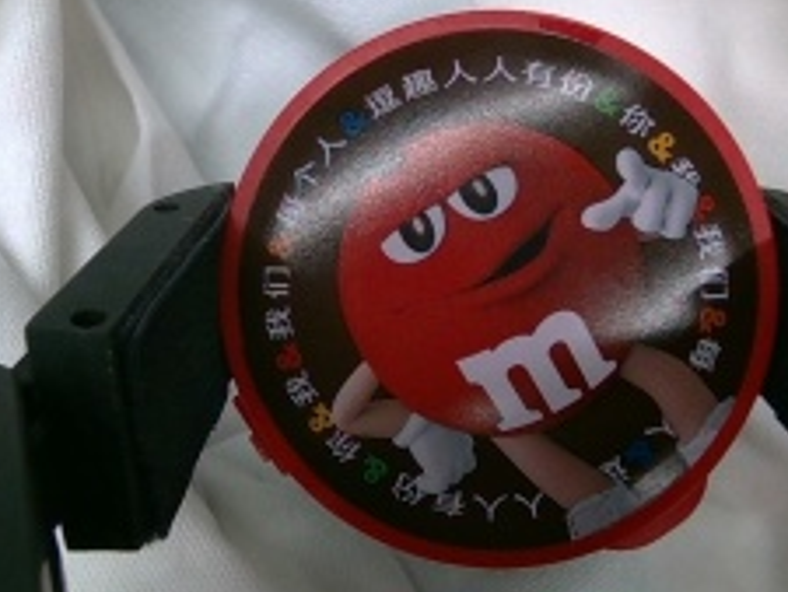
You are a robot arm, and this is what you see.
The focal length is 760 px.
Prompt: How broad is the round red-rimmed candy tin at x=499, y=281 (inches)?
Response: 2.2 inches

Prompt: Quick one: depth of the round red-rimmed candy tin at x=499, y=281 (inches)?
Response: 3.0 inches

